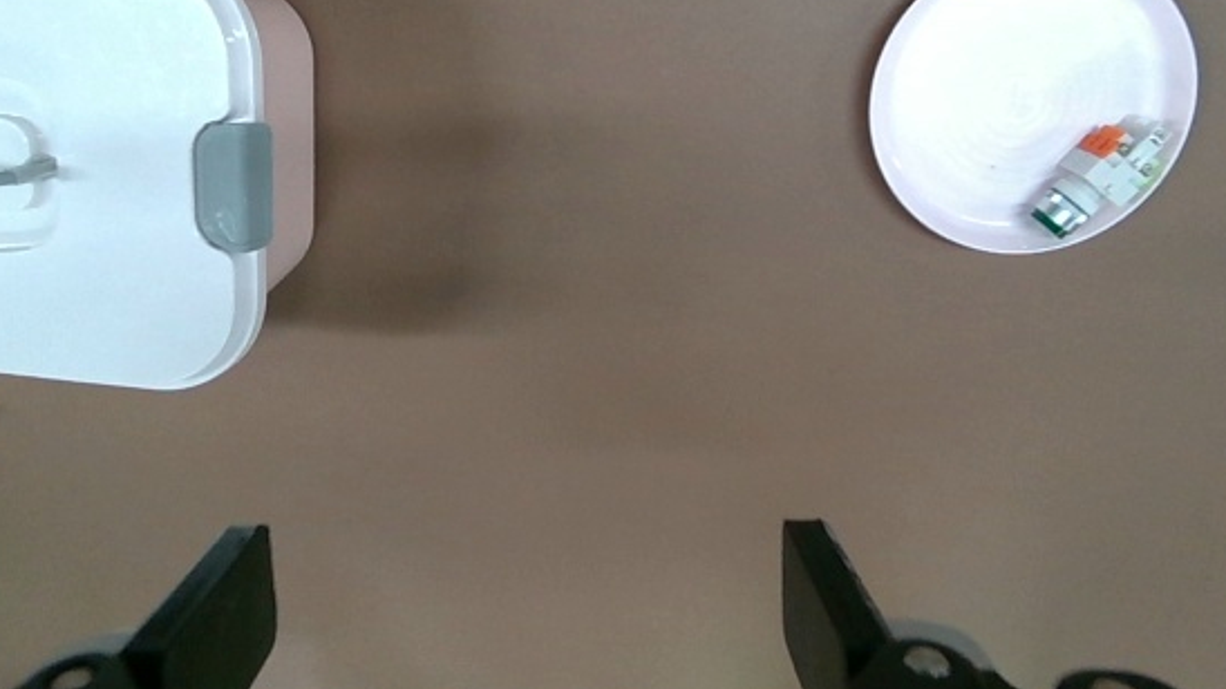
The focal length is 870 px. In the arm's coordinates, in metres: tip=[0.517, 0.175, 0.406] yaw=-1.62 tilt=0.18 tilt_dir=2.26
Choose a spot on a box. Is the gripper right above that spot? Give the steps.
Box: pixel (45, 153)
Spot straight below the gripper: (646, 168)
Offset right in the image ≈ -0.297 m
Offset up in the image ≈ 0.031 m
Image right, in the arm's axes = (cos(yaw), sin(yaw)) = (cos(-1.62), sin(-1.62)) = (-0.049, -0.999)
Image up, in the arm's axes = (-sin(yaw), cos(yaw)) = (0.999, -0.049)
Move = offset right × image right + offset up × image up = -0.297 × (-0.049, -0.999) + 0.031 × (0.999, -0.049) = (0.046, 0.295) m
Target = tip + move = (0.517, 0.175) + (0.046, 0.295) = (0.563, 0.470) m
Distance to move = √(0.046² + 0.295²) = 0.299 m
Lined up (within 0.02 m)? 0.299 ≥ 0.02, so no
